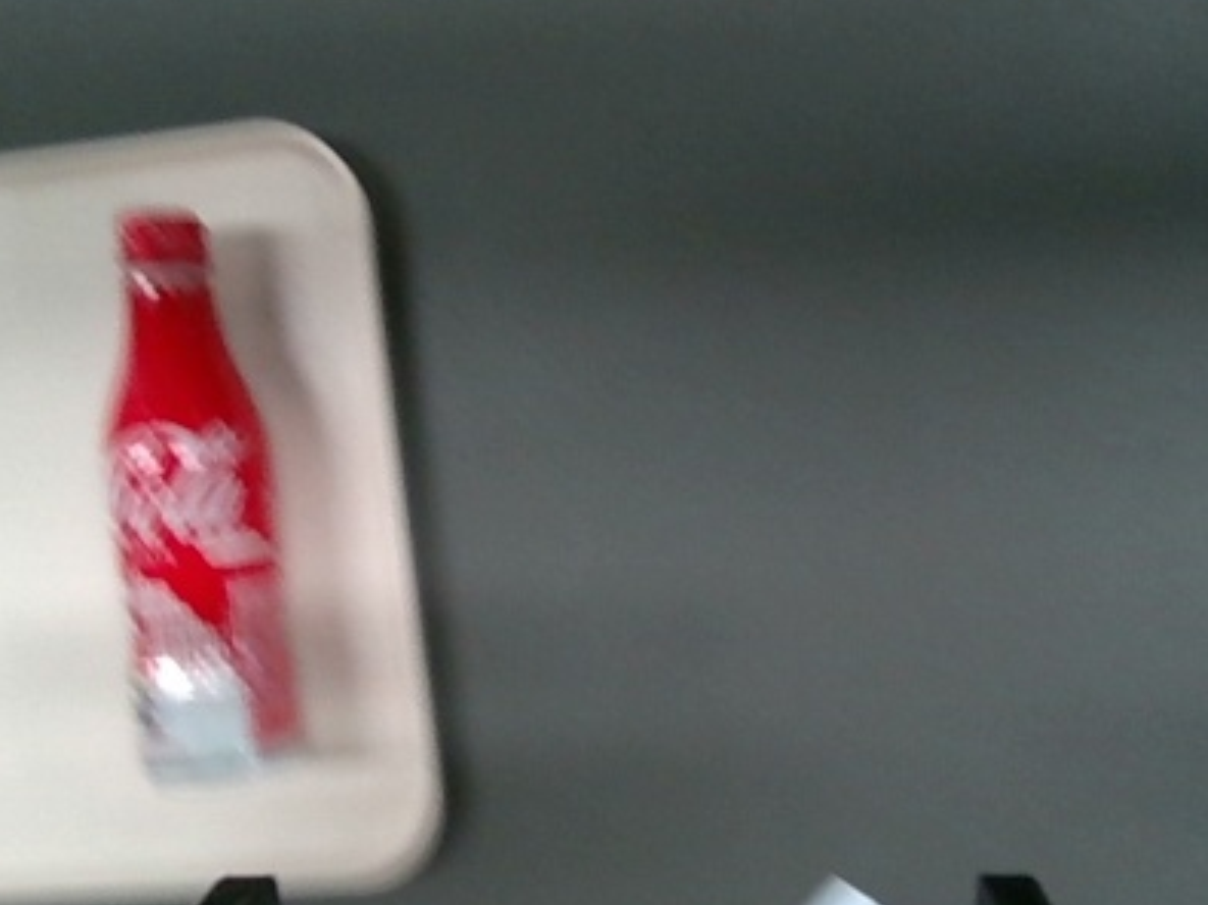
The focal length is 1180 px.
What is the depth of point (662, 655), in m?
0.406
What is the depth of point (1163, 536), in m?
0.388
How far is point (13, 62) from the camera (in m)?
0.416
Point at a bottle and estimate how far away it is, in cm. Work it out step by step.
Pixel: (218, 707)
Edge pixels: (159, 212), (223, 774)
Apparent span = sqrt((223 - 159)^2 + (774 - 212)^2) = 566 px
Physical span ≈ 18.0 cm
Distance = focal length * physical span / apparent span = 1180 * 18.0 / 566 = 37.5 cm
